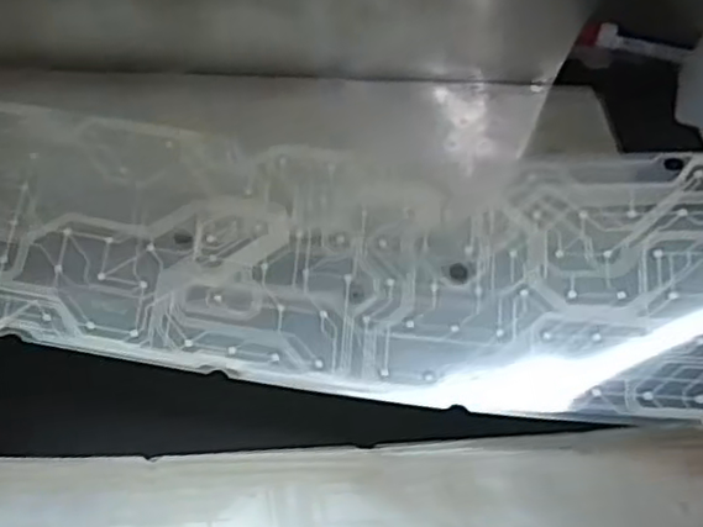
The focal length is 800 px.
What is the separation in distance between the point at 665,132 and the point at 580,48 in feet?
0.257

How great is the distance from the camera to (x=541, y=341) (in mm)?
364

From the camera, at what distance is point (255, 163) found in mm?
389

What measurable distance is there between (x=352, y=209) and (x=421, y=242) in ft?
0.116

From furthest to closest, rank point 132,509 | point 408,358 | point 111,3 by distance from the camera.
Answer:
point 111,3, point 408,358, point 132,509

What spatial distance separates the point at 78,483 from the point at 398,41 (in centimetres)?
33.1

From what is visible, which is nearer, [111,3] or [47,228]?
[47,228]

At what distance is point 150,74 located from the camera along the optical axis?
510 millimetres

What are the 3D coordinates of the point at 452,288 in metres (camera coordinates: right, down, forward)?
(0.043, 0.012, 0.374)

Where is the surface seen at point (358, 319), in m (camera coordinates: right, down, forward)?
(0.002, 0.025, 0.362)

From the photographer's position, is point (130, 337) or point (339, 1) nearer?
point (130, 337)

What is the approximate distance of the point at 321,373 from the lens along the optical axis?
1.140ft

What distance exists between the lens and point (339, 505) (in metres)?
0.335

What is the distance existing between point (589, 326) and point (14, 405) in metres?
0.257

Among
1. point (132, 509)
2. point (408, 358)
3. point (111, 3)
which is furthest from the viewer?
point (111, 3)

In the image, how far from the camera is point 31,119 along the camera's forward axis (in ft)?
1.214

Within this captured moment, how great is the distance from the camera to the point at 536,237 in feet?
1.260

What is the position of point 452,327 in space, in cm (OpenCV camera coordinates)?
(4.3, 2.9, 36.6)

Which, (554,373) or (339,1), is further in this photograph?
(339,1)

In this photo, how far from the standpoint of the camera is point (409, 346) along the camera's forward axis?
0.361 metres

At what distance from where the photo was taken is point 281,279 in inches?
14.32

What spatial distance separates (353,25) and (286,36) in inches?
1.59

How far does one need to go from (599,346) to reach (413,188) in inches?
4.28
